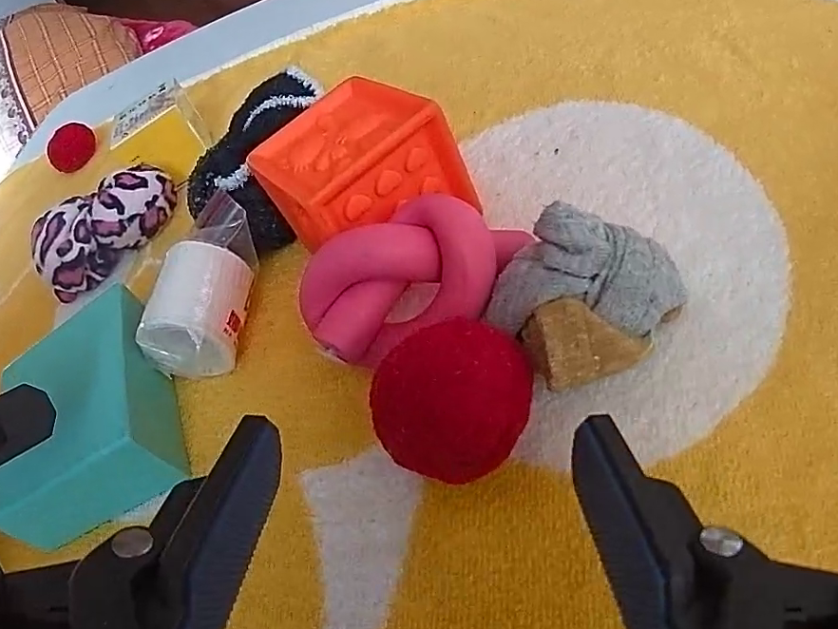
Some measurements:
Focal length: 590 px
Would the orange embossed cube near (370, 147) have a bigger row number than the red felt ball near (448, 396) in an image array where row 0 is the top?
no
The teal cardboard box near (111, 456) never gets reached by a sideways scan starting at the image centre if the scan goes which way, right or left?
right
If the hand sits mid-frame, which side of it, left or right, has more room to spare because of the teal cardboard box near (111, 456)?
right
